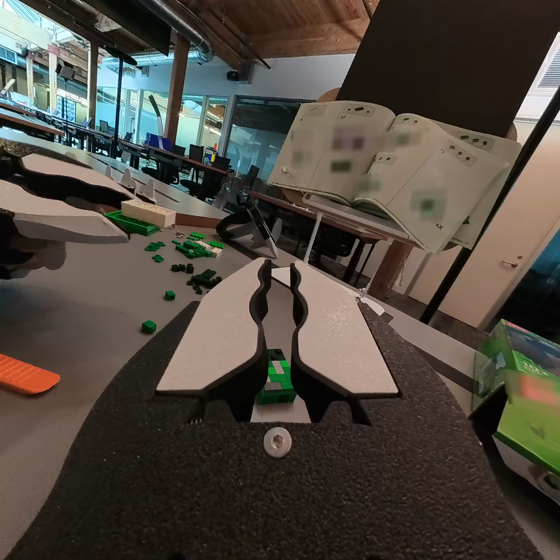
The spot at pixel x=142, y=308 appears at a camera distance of 10.1 inches.
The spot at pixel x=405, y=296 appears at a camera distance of 136.7 inches.
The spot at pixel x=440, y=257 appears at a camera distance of 126.4 inches.
